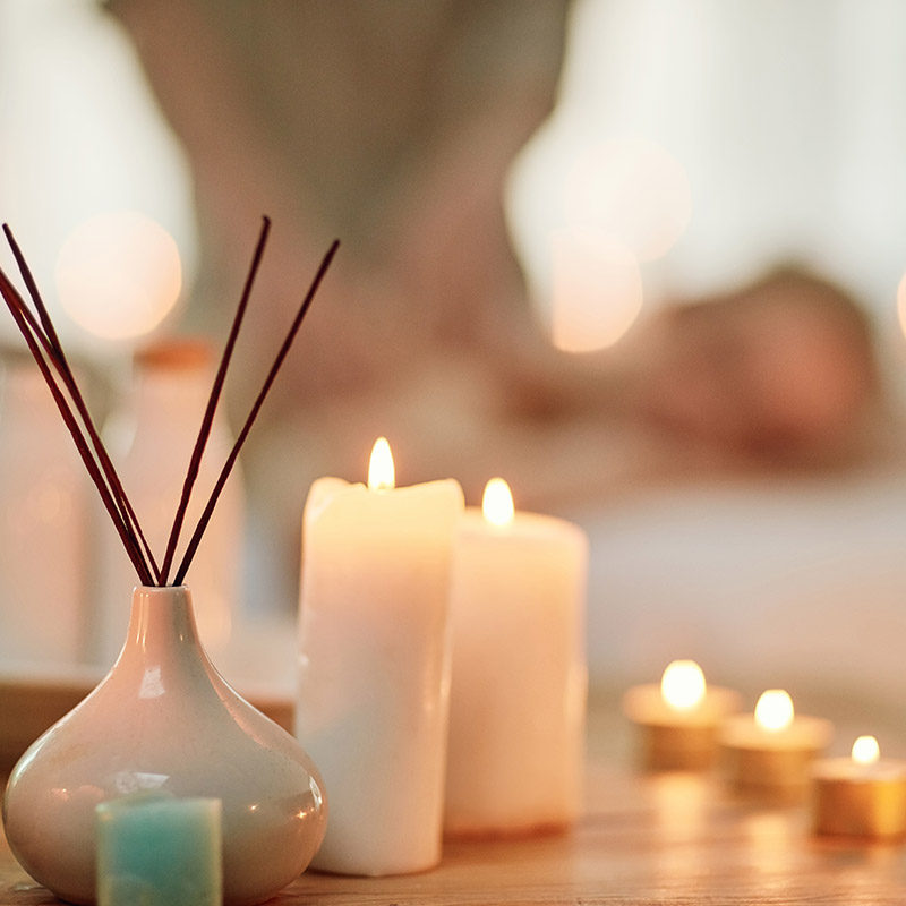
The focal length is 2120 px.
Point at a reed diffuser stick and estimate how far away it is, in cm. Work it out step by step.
Location: (212, 404)
Edges: (161, 581), (266, 218)
Size in pixels = √((266 - 161)² + (581 - 218)²) = 378 px
Physical size ≈ 11.3 cm
Depth = focal length · physical size / size in pixels = 2120 · 11.3 / 378 = 63.4 cm
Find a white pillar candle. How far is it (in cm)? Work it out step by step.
Location: (377, 666)
Edges: (377, 445), (377, 873)
Size in pixels = 873 - 445 = 428 px
Physical size ≈ 13.7 cm
Depth = focal length · physical size / size in pixels = 2120 · 13.7 / 428 = 67.9 cm
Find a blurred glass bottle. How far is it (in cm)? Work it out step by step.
Location: (159, 492)
Edges: (172, 340), (215, 659)
Size in pixels = √((215 - 172)² + (659 - 340)²) = 322 px
Physical size ≈ 14.7 cm
Depth = focal length · physical size / size in pixels = 2120 · 14.7 / 322 = 96.8 cm
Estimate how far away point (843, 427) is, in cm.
120.3
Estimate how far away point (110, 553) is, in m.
0.980
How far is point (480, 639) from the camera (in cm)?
74.7
